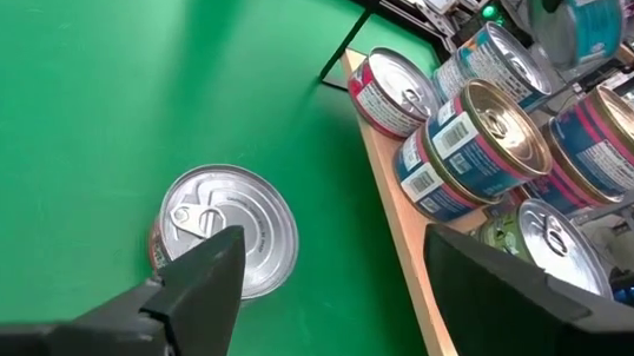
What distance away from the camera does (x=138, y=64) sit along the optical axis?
0.294m

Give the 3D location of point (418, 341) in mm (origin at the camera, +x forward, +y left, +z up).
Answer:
(299, -78, -126)

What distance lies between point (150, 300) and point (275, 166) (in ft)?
0.831

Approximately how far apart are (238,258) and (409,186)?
0.231m

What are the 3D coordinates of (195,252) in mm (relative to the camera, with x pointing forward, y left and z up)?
(84, 27, -17)

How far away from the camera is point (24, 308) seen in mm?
174

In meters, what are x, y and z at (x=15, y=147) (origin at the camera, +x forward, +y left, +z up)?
(0.210, 0.174, 0.017)

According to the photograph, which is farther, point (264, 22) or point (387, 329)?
point (264, 22)

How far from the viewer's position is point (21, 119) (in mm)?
220

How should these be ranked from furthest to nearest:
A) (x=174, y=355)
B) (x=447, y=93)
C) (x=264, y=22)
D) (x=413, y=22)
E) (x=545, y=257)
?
(x=413, y=22), (x=264, y=22), (x=447, y=93), (x=545, y=257), (x=174, y=355)

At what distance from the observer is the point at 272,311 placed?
0.801 ft

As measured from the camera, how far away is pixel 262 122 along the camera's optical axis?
1.102 feet

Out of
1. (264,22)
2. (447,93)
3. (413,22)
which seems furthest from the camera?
(413,22)

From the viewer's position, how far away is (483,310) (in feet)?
0.262

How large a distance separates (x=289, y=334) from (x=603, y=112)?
0.281 meters

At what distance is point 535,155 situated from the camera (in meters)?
0.284

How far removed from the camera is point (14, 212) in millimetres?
193

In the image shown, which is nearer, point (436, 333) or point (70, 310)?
point (70, 310)

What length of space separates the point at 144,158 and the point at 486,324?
0.233 meters

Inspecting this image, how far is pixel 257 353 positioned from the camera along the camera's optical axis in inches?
8.84

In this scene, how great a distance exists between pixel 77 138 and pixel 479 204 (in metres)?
0.281

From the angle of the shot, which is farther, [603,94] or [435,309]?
[603,94]

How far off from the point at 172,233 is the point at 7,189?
0.305 feet
